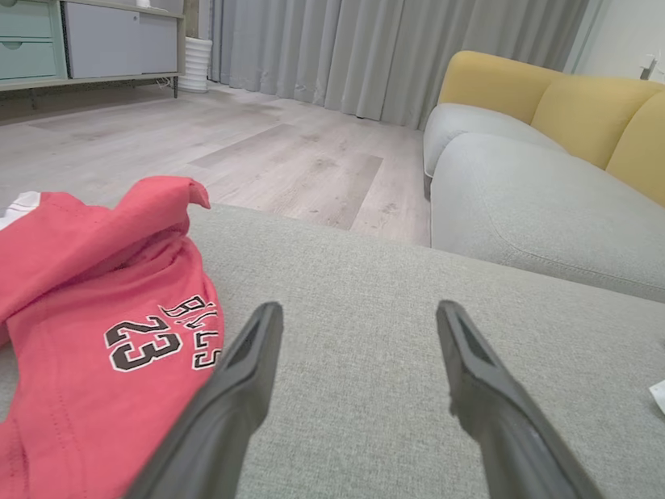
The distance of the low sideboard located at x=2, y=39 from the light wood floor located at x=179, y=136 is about 708 mm.
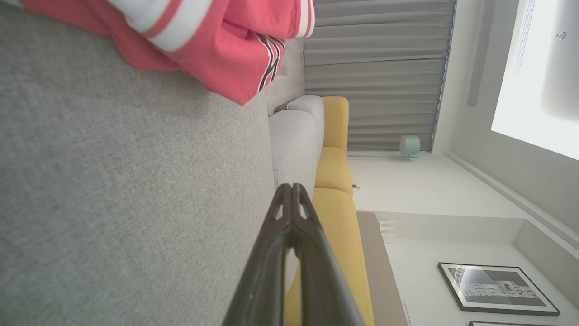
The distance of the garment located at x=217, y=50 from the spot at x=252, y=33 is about 59 mm.
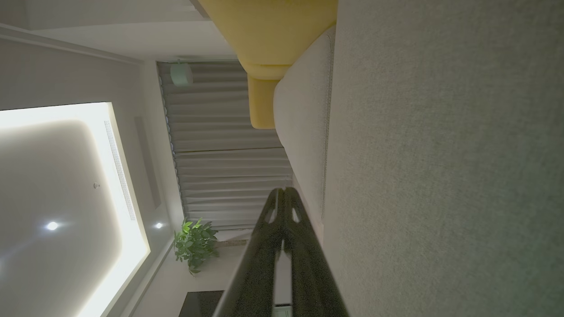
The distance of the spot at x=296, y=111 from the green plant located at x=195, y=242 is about 3164 mm.
